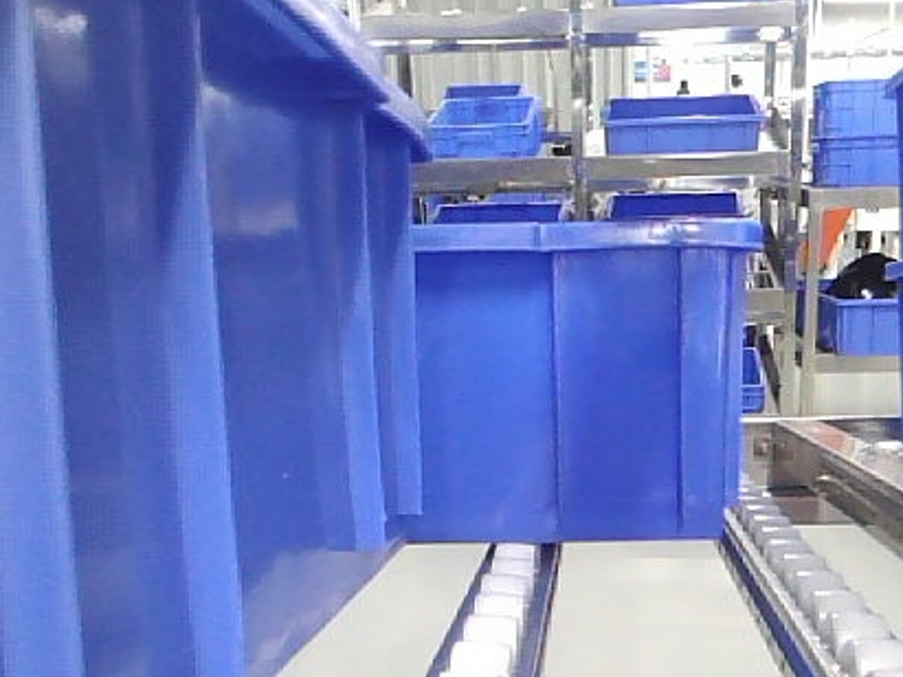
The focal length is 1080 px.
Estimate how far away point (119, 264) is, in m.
0.226
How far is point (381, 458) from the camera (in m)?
0.437
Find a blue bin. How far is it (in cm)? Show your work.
Position in the image: (576, 341)
Opposite edges: (585, 223), (585, 537)
Apparent size = 537 − 223 = 314 px
Actual size ≈ 16.9 cm
Depth = focal length × actual size / apparent size = 1080 × 16.9 / 314 = 58.1 cm
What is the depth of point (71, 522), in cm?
20.2
